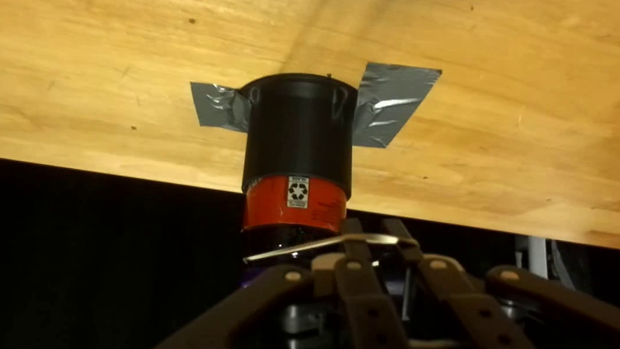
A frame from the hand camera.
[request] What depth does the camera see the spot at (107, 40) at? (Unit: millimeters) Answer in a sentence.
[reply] Seen from the camera, the spot at (107, 40) lies at a depth of 262 millimeters.
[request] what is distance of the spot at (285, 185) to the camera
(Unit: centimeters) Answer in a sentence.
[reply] Looking through the camera, the spot at (285, 185) is about 27.4 centimeters away.
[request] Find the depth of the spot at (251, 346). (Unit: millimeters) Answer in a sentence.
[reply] In camera coordinates, the spot at (251, 346) has a depth of 98 millimeters.
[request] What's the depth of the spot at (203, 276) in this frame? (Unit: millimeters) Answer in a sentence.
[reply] From the viewpoint of this photo, the spot at (203, 276) is 668 millimeters away.
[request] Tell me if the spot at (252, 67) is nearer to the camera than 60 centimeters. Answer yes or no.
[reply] yes
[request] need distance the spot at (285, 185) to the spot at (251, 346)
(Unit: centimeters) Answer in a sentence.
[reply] Taking depth into account, the spot at (285, 185) and the spot at (251, 346) are 17.8 centimeters apart.
